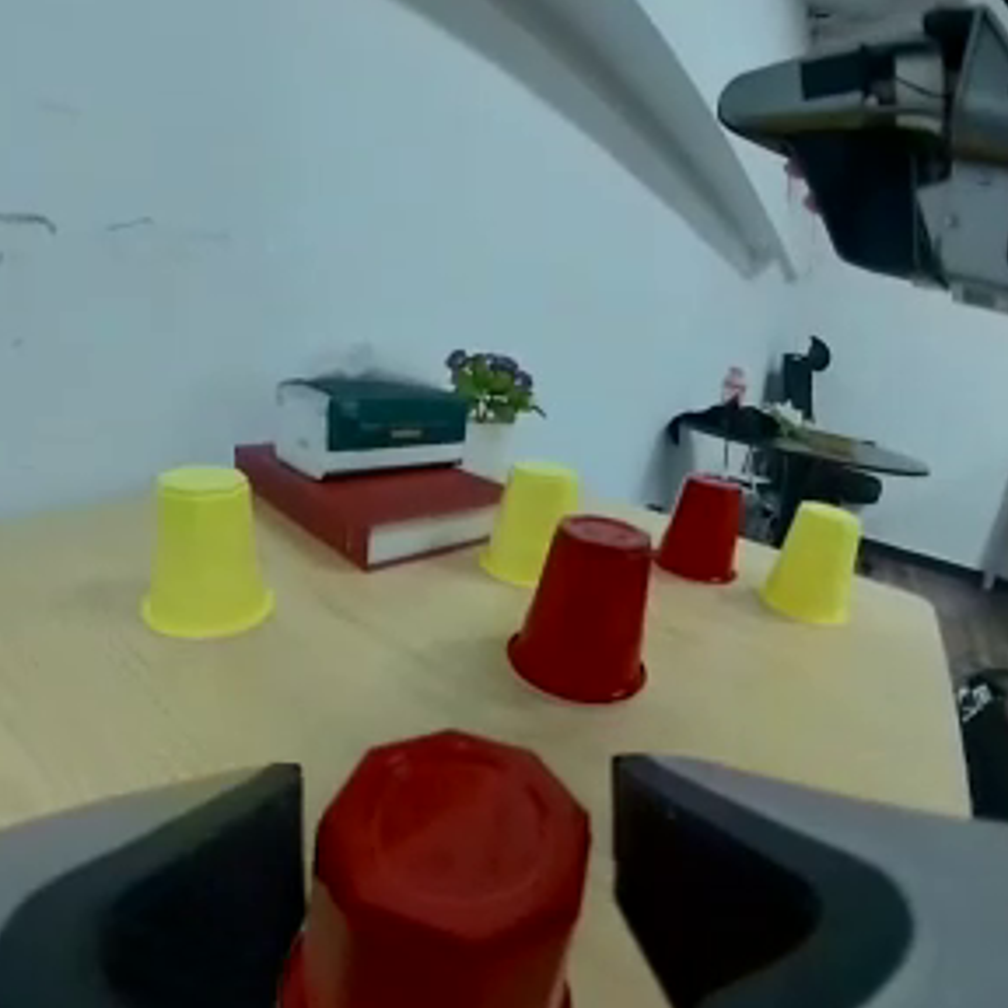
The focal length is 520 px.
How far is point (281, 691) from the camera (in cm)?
22.5
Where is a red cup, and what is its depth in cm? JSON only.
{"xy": [575, 649], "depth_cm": 24.0}
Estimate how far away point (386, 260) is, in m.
0.619
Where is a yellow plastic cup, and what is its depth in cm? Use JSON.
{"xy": [806, 586], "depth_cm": 33.7}
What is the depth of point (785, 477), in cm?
144.9
